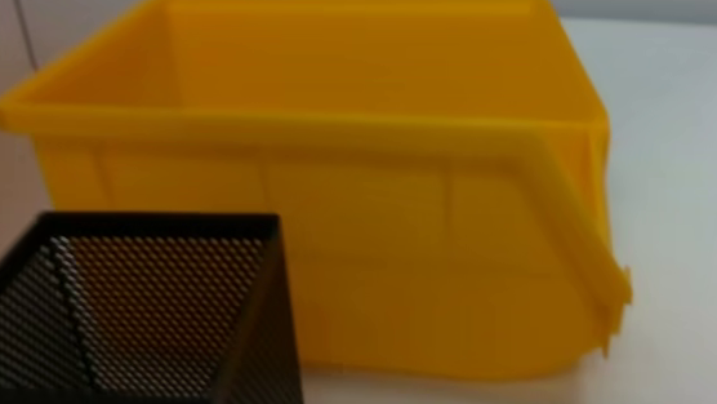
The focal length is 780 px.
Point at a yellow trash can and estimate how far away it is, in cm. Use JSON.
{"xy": [421, 132], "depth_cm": 24.6}
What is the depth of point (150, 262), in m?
0.24
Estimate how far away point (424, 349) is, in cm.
30.7
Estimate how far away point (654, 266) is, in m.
0.37
